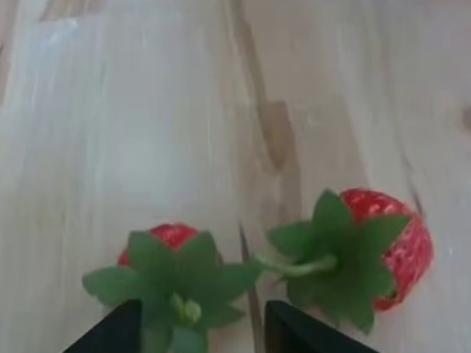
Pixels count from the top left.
Which side edge of the image, right or left, would the green stem located at (x=325, y=264) reach first if pushed sideways along the shortest route out? -> Right
With the camera turned upside down around its lens axis, which side of the strawberry located at (x=409, y=255) would the green stem located at (x=325, y=264) be on, left or right? -> Right
